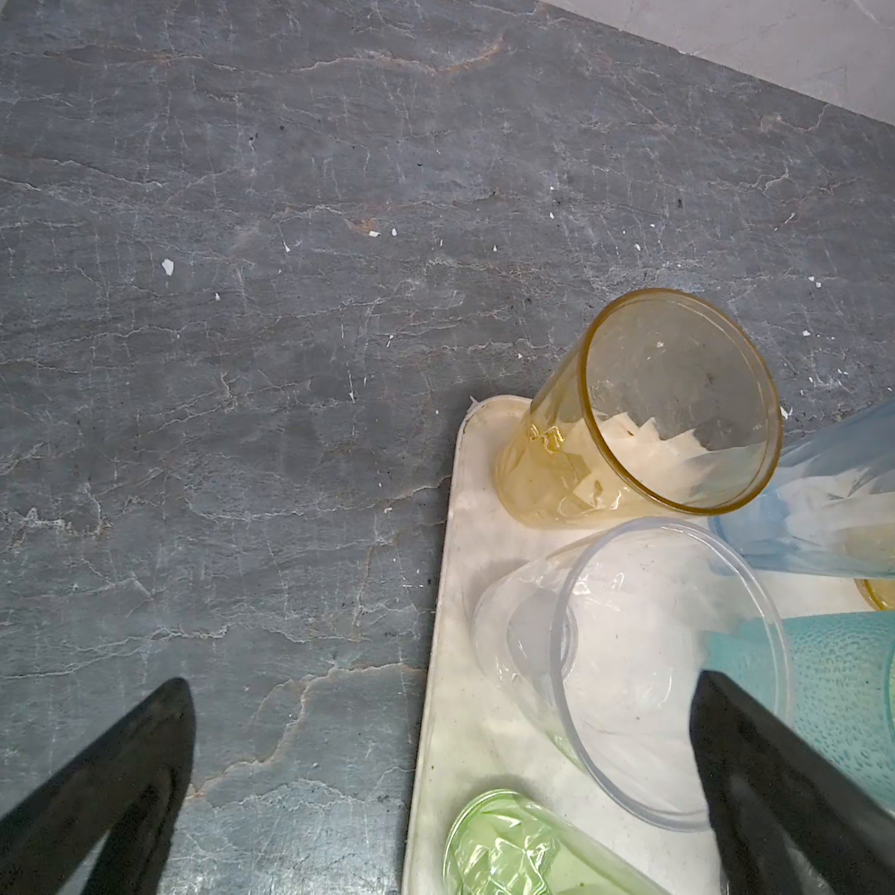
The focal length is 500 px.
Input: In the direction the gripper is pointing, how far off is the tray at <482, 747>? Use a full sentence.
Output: Counting only the direction the gripper points, the tray at <482, 747> is ahead of the jaw tips by 10.3 cm.
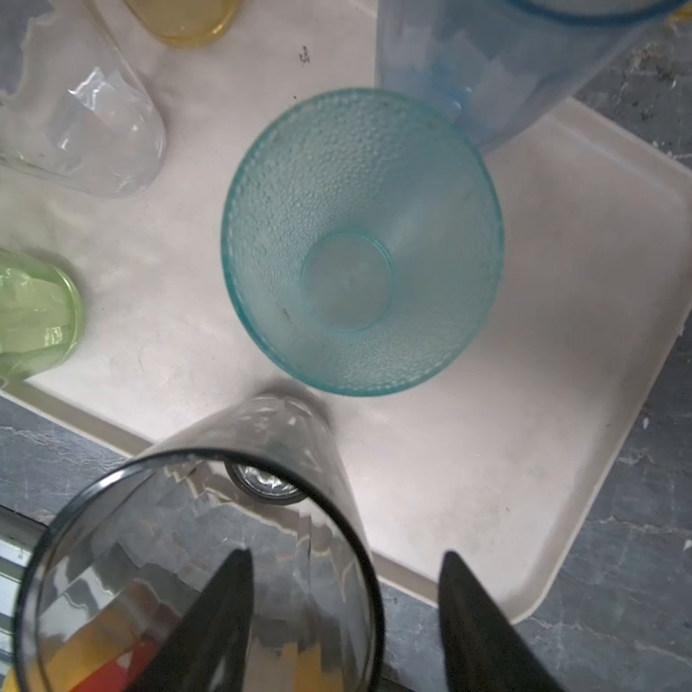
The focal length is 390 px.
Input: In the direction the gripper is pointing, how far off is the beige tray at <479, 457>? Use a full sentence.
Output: Counting only the direction the gripper points, the beige tray at <479, 457> is ahead of the jaw tips by 11.9 cm.
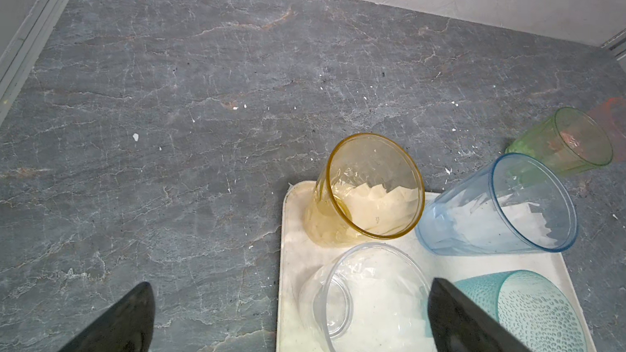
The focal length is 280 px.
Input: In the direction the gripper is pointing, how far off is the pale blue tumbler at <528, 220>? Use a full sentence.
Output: Counting only the direction the gripper points, the pale blue tumbler at <528, 220> is ahead of the jaw tips by 15.2 cm.
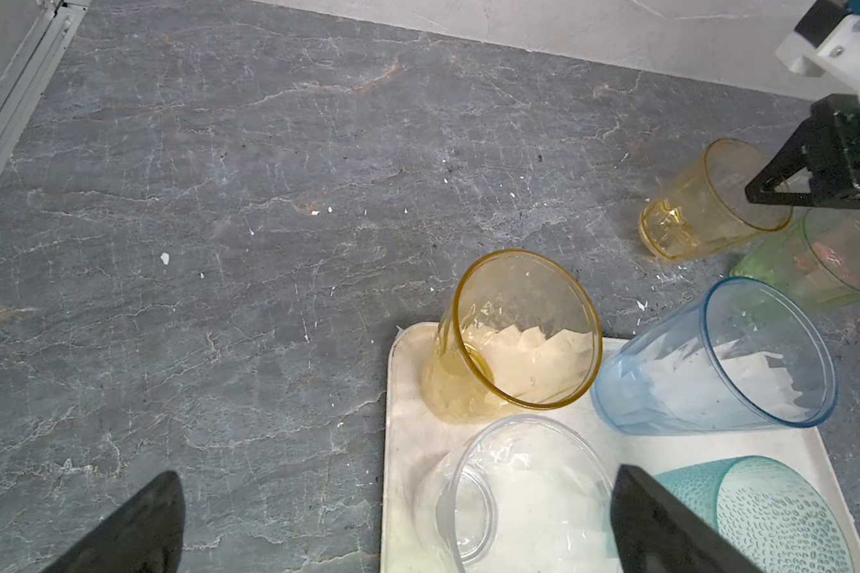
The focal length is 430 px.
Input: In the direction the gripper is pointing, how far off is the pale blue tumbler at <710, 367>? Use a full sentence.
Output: Counting only the direction the gripper points, the pale blue tumbler at <710, 367> is ahead of the jaw tips by 12.8 cm.
